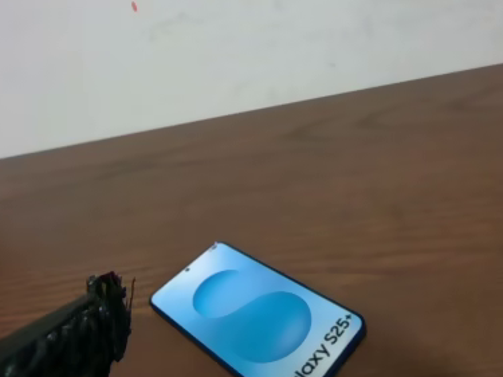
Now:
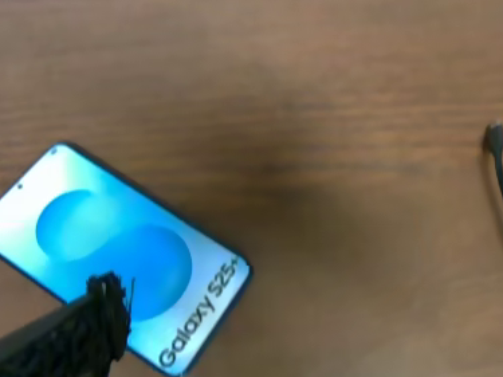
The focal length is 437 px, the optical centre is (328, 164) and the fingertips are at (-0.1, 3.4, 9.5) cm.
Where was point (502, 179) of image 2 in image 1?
out of view
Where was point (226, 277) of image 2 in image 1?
[340, 328]
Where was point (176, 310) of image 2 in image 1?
[295, 356]
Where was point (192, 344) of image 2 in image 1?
out of view
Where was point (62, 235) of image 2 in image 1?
[212, 300]
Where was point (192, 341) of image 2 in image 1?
out of view
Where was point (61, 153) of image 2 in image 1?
[218, 248]
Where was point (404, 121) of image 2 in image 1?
[500, 215]
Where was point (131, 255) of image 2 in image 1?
[262, 313]
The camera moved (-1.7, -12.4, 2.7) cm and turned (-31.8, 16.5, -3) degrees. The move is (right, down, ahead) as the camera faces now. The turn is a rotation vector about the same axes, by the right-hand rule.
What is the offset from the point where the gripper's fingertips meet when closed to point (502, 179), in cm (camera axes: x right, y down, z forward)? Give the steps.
Match in image 1: out of view, so can't triangulate
Depth ≈ 29.9 cm
Right of the camera = (x - centre x) * depth / focal length = (502 - 328) * 29.9 / 437 = 11.9 cm
Down from the camera = (y - centre y) * depth / focal length = (179 - 164) * 29.9 / 437 = 1.0 cm
Offset = (right, down, depth) - fingertips = (11.9, 1.0, 29.9) - (-0.1, 3.4, 9.5) = (12.0, -2.4, 20.4) cm
If I closed now, would that point be between the fingertips? no
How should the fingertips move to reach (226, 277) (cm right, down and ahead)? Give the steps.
Match in image 1: (340, 328)
Lens distortion: small
Corrected for the turn = (340, 328) rotated by (31.8, -16.5, 3) degrees = (208, 74)
Shift in y = 74 - 277 = -203 px
Pixels from centre = 74 - 164 = -90 px
Depth = (focal length * move down - pixels from centre * move ahead) / shift = (437 * (-12.4) - (-90) * 2.7) / (-203) = (-5418.8 - (-243)) / (-203) = -5175.8 / (-203) = 25.5 cm
Right of the camera = (x - centre x) * depth / focal length = (226 - 328) * 25.5 / 437 = -6.0 cm
Down from the camera = (y - centre y) * depth / focal length = (277 - 164) * 25.5 / 437 = 6.6 cm
Offset = (right, down, depth) - fingertips = (-6.0, 6.6, 25.5) - (-0.1, 3.4, 9.5) = (-5.9, 3.2, 16.0) cm
If I closed now, would that point be between the fingertips? no
